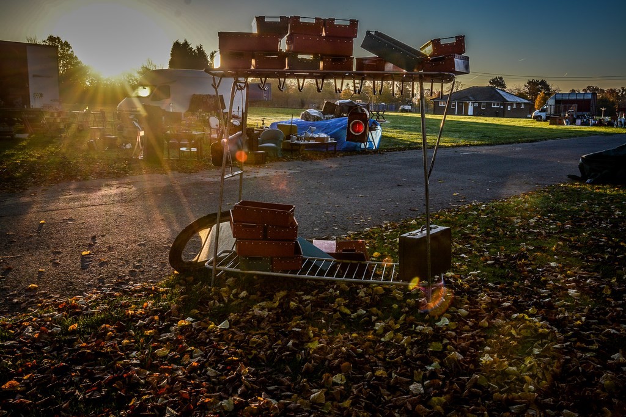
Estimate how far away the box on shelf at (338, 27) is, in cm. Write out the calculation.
Edge pixels: (323, 27), (358, 29)
True size ≈ 36.6 cm
Size in pixels = √((358 - 323)² + (29 - 27)²) = 35 px
Focal length ≈ 470 px
Distance from the camera = focal length × true size / size in pixels = 470 × 36.6 / 35 = 491.5 cm
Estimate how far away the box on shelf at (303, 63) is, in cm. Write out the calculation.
Edge pixels: (286, 61), (319, 63)
True size ≈ 35.8 cm
Size in pixels = √((319 - 286)² + (63 - 61)²) = 33 px
Distance from the camera = focal length × true size / size in pixels = 470 × 35.8 / 33 = 509.9 cm
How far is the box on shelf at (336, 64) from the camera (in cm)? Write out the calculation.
Edge pixels: (319, 64), (353, 64)
True size ≈ 35.8 cm
Size in pixels = 353 - 319 = 34 px
Distance from the camera = focal length × true size / size in pixels = 470 × 35.8 / 34 = 494.9 cm
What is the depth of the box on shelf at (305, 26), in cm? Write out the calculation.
Edge pixels: (288, 24), (323, 27)
True size ≈ 35.9 cm
Size in pixels = √((323 - 288)² + (27 - 24)²) = 35 px
Distance from the camera = focal length × true size / size in pixels = 470 × 35.9 / 35 = 482.1 cm
